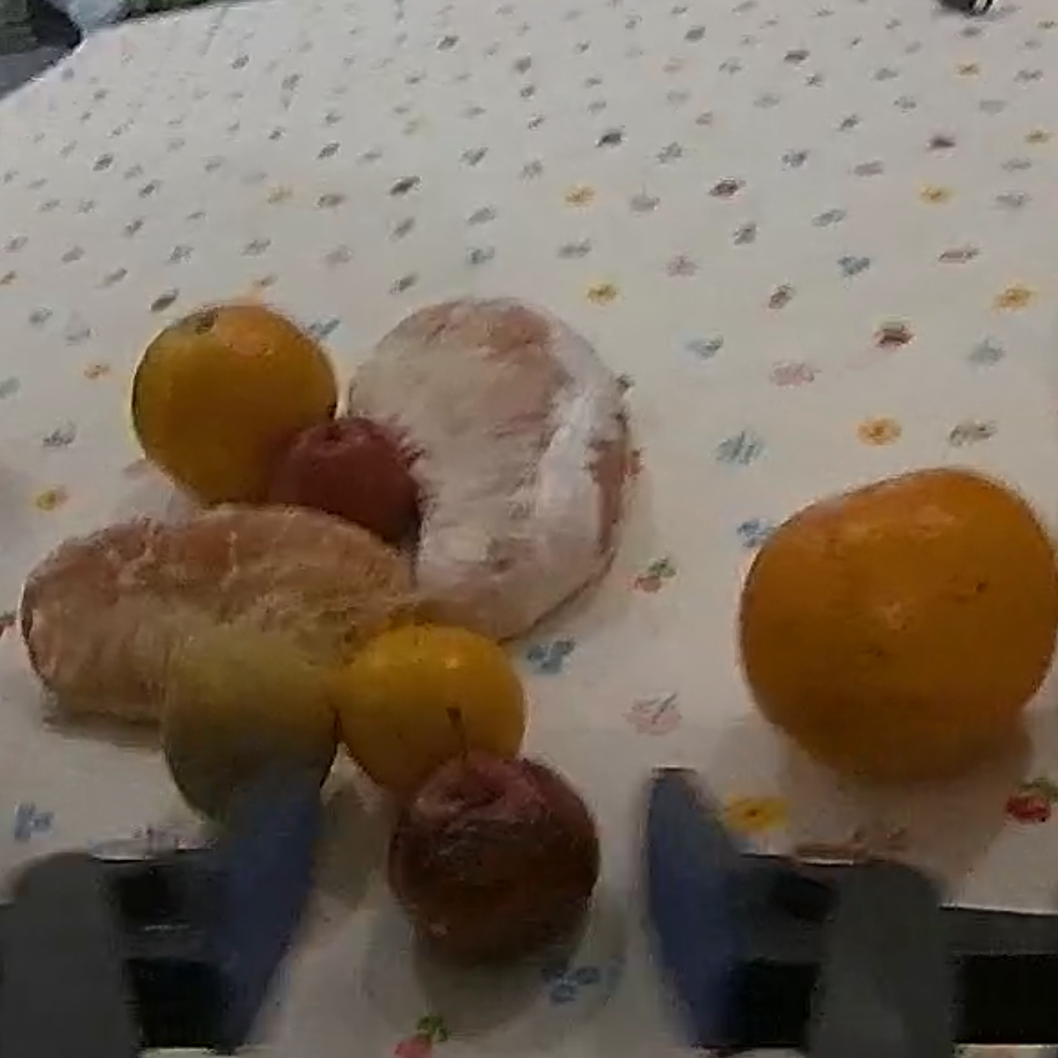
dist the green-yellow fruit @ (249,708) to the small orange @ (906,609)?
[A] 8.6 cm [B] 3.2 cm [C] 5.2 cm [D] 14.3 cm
A
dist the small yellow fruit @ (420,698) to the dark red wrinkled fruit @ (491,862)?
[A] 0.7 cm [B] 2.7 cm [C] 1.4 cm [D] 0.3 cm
B
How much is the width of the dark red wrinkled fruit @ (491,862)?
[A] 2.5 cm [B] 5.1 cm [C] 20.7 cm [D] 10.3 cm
A
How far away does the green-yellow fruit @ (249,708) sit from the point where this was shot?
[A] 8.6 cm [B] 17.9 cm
B
